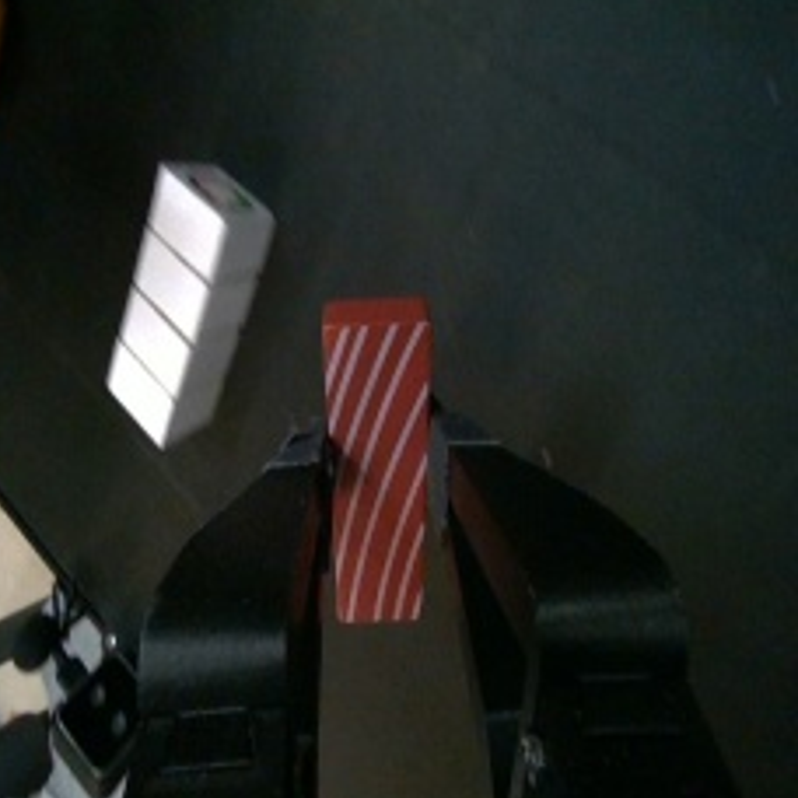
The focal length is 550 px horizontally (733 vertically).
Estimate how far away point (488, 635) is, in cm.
11.0
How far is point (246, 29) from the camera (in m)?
0.252
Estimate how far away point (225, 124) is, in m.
0.265
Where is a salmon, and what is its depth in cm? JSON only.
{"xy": [376, 453], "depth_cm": 12.6}
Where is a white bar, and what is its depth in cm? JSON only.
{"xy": [190, 295], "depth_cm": 24.7}
